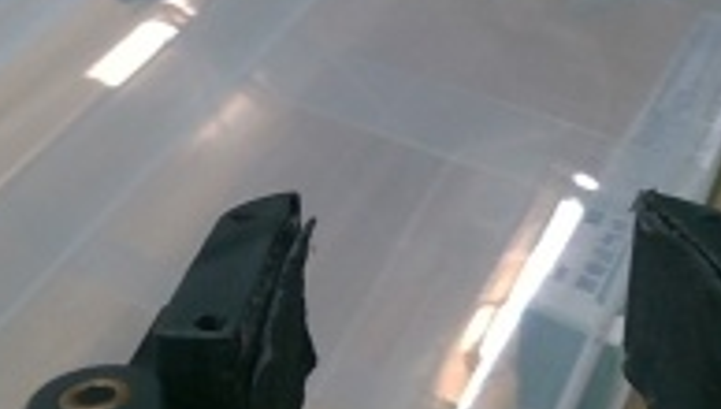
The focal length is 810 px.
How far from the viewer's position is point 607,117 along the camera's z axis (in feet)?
1.256

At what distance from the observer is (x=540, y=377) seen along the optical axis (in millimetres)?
302

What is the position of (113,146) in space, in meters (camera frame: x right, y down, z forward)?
(-0.123, -0.029, 0.407)

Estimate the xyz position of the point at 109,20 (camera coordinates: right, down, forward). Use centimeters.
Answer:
(-14.5, -10.7, 47.3)

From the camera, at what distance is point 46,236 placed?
374 millimetres

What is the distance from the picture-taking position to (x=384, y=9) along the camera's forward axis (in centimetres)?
45.6

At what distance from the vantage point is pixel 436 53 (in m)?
0.426

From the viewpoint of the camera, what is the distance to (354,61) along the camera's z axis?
430 millimetres

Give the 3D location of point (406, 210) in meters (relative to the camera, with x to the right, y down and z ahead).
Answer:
(0.021, 0.003, 0.361)

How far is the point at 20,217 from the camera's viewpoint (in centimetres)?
38.3

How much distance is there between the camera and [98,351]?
0.329 m

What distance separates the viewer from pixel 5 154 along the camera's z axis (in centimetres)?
41.2
